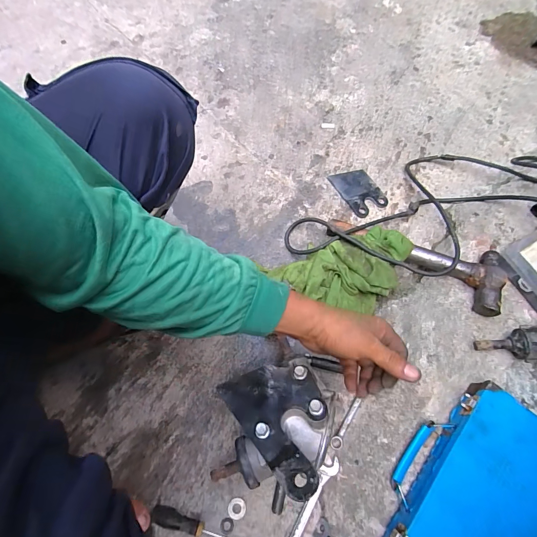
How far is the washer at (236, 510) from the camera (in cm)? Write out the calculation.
Opposite edges: (237, 497), (237, 520)
Actual size ≈ 3.4 cm
Size in the image = 520 - 497 = 23 px
Focal length ≈ 330 px
Distance from the camera = focal length * actual size / size in the image = 330 * 3.4 / 23 = 48.8 cm
